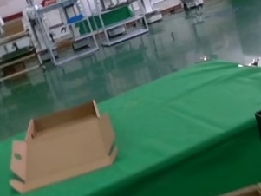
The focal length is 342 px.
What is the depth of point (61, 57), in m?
7.53
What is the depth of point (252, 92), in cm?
97.2
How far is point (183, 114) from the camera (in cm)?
99.2
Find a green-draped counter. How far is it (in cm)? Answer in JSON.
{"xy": [194, 111], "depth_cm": 98.7}
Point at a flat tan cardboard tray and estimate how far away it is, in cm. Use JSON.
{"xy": [64, 150], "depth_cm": 96.7}
